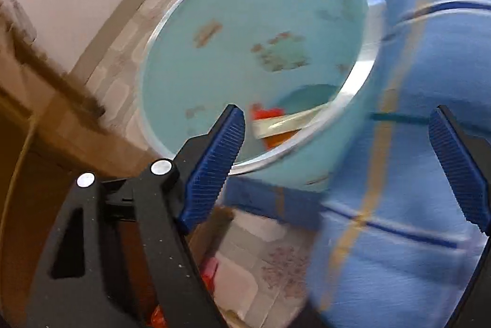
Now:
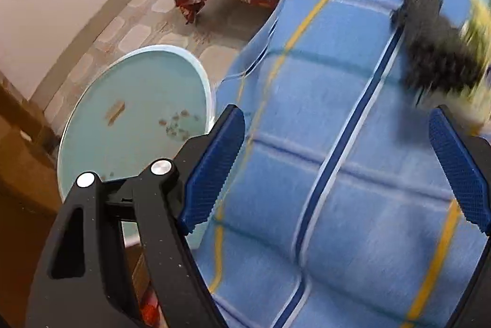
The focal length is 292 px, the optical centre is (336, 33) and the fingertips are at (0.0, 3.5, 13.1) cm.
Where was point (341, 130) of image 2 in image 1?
out of view
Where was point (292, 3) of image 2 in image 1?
out of view
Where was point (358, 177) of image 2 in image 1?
out of view
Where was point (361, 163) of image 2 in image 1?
out of view
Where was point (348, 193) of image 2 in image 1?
out of view
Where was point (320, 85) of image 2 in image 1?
out of view
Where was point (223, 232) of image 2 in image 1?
[389, 128]
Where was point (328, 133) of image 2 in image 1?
out of view
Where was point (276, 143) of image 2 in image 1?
[465, 1]
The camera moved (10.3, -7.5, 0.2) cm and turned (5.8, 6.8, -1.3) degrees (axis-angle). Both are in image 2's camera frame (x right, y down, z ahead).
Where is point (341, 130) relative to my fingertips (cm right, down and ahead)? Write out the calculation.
In image 1: out of view, so can't triangulate
Depth by eye ≈ 18.5 cm
Right of the camera ≈ 0.3 cm
Down from the camera ≈ 6.4 cm
Offset = (right, down, depth) - fingertips = (0.3, 6.4, 18.5) - (0.0, 3.5, 13.1) = (0.3, 2.9, 5.4) cm
If I closed now, would that point be between the fingertips? no
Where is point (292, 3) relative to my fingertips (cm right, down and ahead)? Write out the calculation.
In image 1: out of view, so can't triangulate
Depth by eye ≈ 28.9 cm
Right of the camera = (x - centre x) × depth / focal length = (292 - 336) × 28.9 / 292 = -4.4 cm
Down from the camera = (y - centre y) × depth / focal length = (3 - 33) × 28.9 / 292 = -3.0 cm
Offset = (right, down, depth) - fingertips = (-4.4, -3.0, 28.9) - (0.0, 3.5, 13.1) = (-4.4, -6.5, 15.8) cm
If I closed now, would that point be between the fingertips? no
